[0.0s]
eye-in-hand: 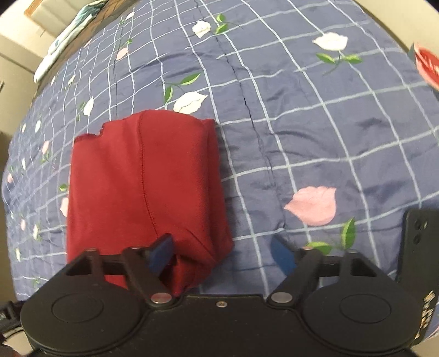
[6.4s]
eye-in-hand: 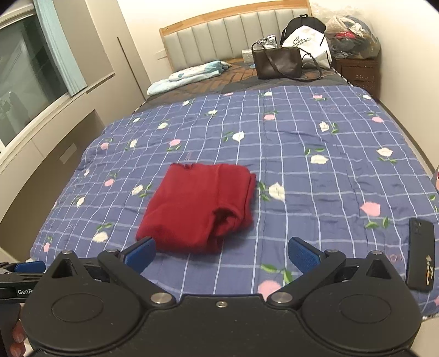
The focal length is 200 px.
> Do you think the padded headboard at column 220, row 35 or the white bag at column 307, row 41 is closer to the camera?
the white bag
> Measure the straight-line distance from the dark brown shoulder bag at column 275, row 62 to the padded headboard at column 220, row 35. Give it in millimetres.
about 889 mm
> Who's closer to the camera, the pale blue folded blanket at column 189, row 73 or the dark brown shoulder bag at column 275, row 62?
the dark brown shoulder bag
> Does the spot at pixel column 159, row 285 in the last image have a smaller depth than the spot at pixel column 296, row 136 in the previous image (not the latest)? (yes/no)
no
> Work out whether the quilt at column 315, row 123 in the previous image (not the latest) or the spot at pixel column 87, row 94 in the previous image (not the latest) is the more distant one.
the spot at pixel column 87, row 94 in the previous image (not the latest)
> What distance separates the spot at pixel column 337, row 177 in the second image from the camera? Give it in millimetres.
about 452 mm
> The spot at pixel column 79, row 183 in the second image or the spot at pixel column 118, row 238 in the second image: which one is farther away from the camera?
the spot at pixel column 79, row 183 in the second image
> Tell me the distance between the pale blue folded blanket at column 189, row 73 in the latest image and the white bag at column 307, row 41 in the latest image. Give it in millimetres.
about 935 mm
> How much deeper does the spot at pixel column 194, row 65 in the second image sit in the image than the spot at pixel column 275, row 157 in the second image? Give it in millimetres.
about 1198 mm
